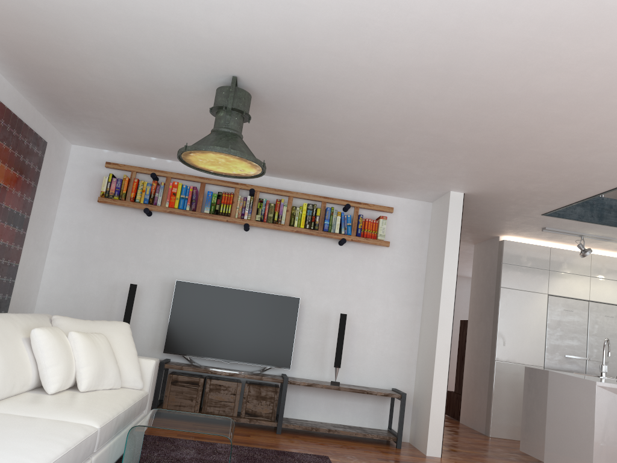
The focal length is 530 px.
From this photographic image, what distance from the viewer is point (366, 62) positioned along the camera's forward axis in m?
3.04

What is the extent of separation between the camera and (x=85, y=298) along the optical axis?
5.29 meters

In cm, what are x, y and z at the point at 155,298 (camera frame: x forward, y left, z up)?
(536, 154, -67)

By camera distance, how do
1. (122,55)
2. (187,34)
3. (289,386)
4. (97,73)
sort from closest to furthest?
(187,34)
(122,55)
(97,73)
(289,386)

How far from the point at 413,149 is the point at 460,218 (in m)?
1.29

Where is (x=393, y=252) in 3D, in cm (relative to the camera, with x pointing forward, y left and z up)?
(570, -90, -22)

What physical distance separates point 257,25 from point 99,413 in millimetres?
2209

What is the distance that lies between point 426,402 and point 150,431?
2.51 metres

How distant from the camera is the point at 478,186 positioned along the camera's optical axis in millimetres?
5040

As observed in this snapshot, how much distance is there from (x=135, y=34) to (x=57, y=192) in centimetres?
281

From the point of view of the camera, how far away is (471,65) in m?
2.92

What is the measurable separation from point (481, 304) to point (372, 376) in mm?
2532

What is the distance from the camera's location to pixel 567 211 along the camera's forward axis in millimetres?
5721

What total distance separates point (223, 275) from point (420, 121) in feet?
8.82

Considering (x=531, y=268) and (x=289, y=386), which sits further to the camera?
(x=531, y=268)

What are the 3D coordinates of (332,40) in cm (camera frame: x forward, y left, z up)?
(286, -13, 102)

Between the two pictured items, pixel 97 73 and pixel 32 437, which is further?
pixel 97 73

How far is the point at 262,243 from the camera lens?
5.56m

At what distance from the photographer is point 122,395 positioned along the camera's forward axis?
3.44 meters

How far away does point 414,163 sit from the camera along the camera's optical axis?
465 cm

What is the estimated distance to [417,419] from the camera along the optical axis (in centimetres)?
524

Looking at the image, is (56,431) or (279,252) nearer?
(56,431)

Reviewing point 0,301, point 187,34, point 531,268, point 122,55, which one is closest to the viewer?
point 187,34
